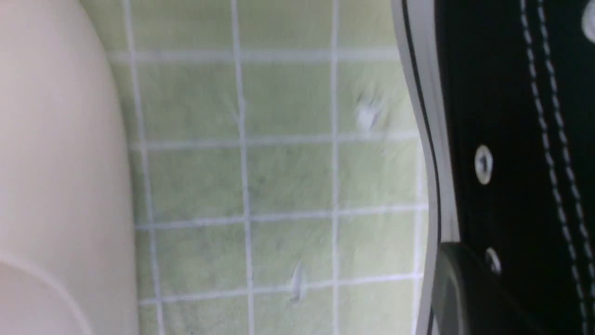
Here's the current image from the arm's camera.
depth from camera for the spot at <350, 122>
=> 233 millimetres from the camera.
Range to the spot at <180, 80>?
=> Looks like 215 millimetres.
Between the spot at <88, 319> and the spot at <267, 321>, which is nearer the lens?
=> Closer: the spot at <88, 319>
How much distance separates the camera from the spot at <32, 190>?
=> About 158 millimetres from the camera.
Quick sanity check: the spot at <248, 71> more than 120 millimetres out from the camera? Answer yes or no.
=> yes
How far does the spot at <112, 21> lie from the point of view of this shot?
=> Depth: 205 millimetres.
